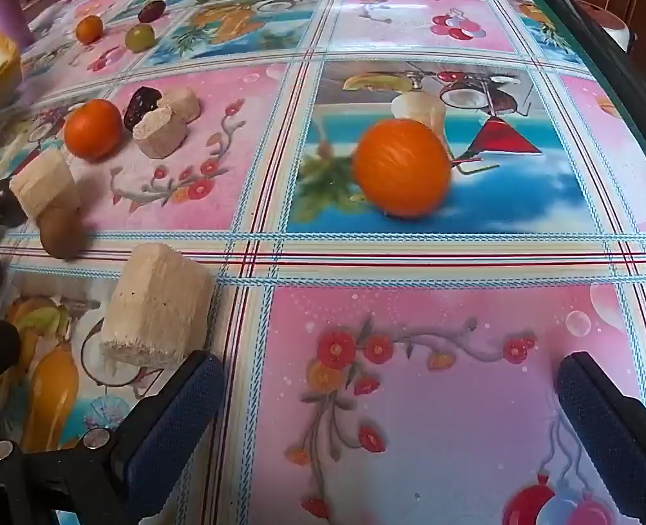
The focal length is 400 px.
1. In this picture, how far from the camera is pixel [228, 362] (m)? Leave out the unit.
0.122
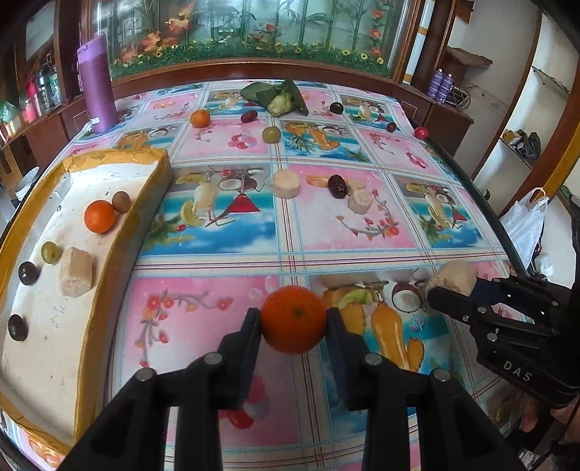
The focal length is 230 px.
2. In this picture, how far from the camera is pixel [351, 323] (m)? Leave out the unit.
0.161
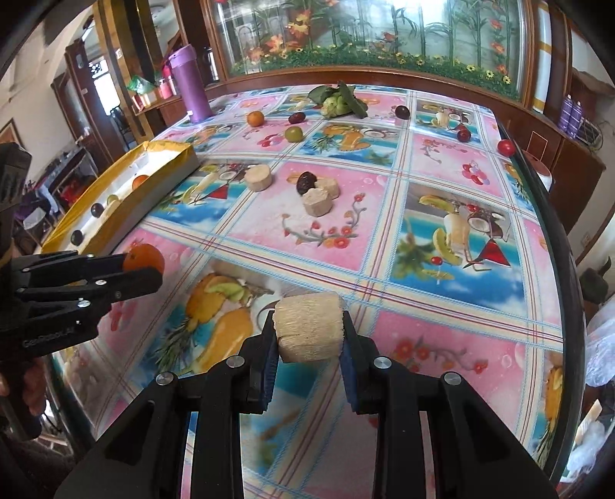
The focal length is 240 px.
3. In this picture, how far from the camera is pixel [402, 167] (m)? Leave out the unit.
0.243
